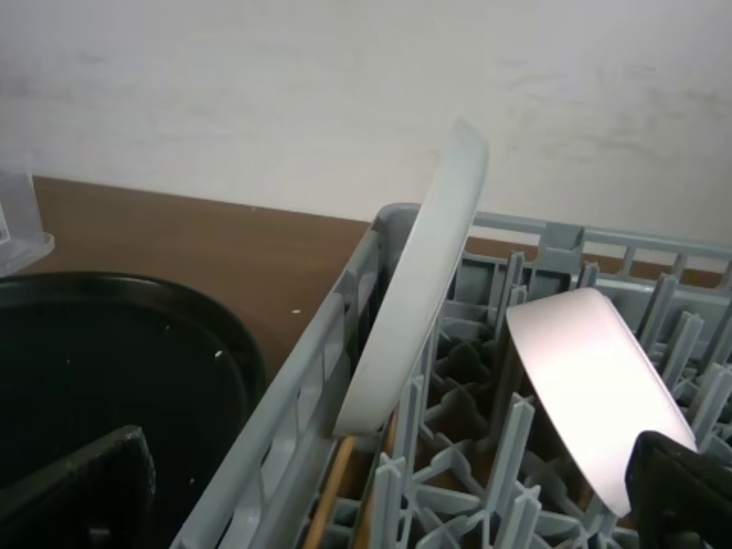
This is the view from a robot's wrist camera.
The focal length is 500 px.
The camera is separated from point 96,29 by 625 mm.
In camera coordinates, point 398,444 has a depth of 249 mm.
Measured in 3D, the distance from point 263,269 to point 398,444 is 320 mm.
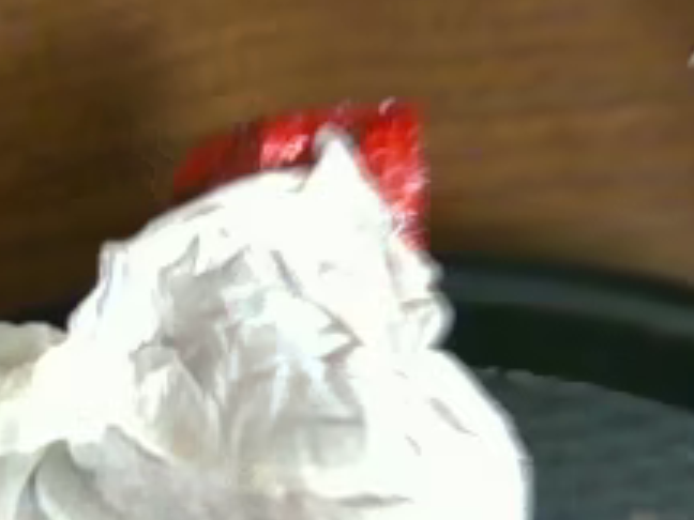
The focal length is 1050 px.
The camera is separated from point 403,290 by 134 mm.
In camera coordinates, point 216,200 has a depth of 130 mm.
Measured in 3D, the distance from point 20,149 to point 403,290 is 79 mm.
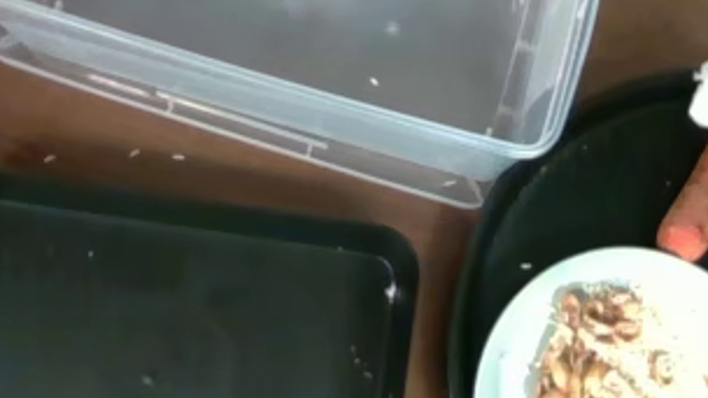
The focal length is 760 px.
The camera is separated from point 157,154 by 457 mm.
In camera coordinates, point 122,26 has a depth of 475 mm.
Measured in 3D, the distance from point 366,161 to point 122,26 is 171 mm.
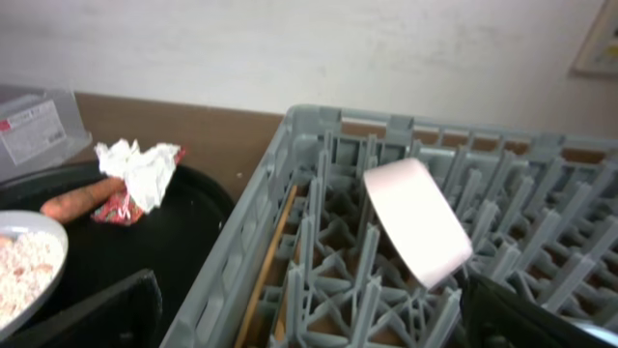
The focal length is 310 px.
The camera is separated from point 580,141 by 397 mm.
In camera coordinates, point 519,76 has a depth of 545 mm.
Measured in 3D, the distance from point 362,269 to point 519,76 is 492 mm.
